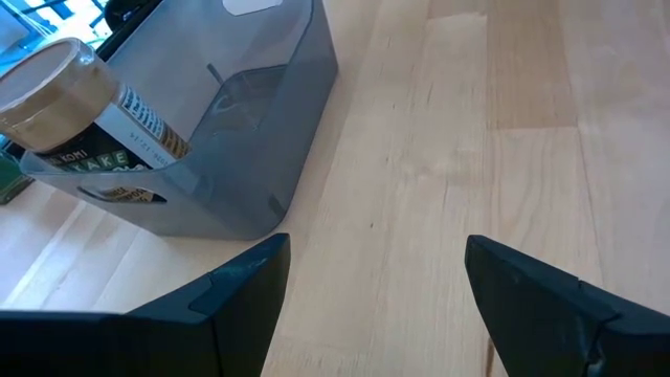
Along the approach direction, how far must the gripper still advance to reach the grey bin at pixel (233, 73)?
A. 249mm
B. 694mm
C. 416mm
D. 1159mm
A.
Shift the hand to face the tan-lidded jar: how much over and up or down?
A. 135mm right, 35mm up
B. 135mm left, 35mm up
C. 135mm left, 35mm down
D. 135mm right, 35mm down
B.
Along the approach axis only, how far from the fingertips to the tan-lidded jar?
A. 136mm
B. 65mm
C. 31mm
B.
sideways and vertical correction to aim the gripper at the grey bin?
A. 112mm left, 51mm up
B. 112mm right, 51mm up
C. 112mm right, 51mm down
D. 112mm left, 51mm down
A.
